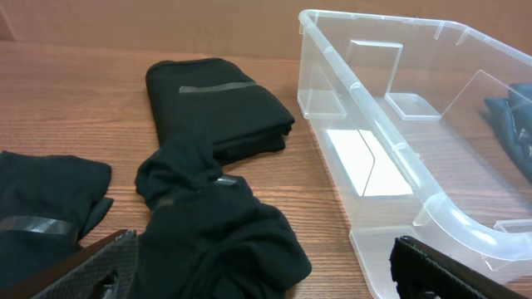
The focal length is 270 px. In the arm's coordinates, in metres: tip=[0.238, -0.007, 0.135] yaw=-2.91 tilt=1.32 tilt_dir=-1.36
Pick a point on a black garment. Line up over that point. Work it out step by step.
Black garment: at (233, 110)
Spot straight below the gripper: below the picture
Offset right in the picture ≈ -0.031 m
Offset up in the picture ≈ 0.238 m
Picture right, in the arm's axes = (cos(yaw), sin(yaw)) = (cos(-2.91), sin(-2.91)) = (-0.973, -0.230)
Picture up, in the arm's axes = (-sin(yaw), cos(yaw)) = (0.230, -0.973)
Move = offset right * picture right + offset up * picture up = -0.031 * (-0.973, -0.230) + 0.238 * (0.230, -0.973) = (0.085, -0.224) m
Target = tip + move = (0.238, -0.007) + (0.085, -0.224) = (0.323, -0.231) m
Length of the move = sqrt(0.085^2 + (-0.224)^2) = 0.240 m
Lined up before the move (within 0.02 m)? 0.240 >= 0.02, so no
